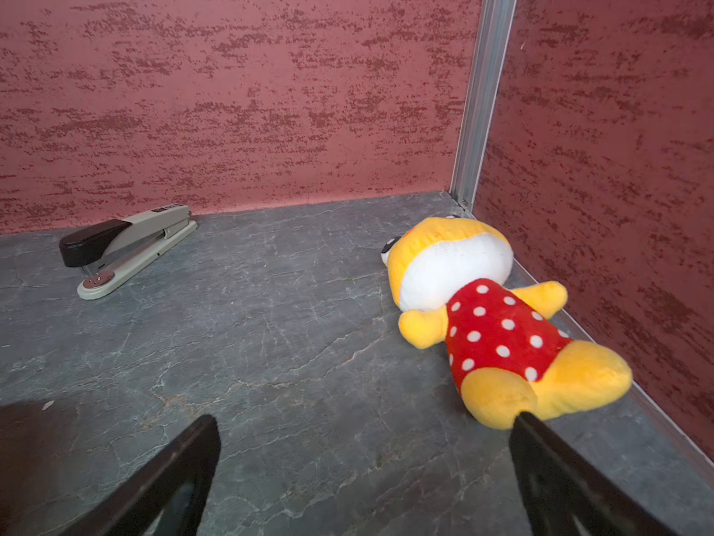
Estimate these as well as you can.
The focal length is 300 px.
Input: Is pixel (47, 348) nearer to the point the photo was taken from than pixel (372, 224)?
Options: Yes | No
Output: Yes
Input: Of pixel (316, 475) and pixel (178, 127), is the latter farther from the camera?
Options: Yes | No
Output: Yes
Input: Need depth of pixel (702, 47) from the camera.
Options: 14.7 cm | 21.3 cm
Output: 21.3 cm
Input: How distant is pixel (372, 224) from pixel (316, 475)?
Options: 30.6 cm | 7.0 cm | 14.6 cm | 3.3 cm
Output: 30.6 cm
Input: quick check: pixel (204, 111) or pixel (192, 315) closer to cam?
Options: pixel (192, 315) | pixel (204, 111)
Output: pixel (192, 315)
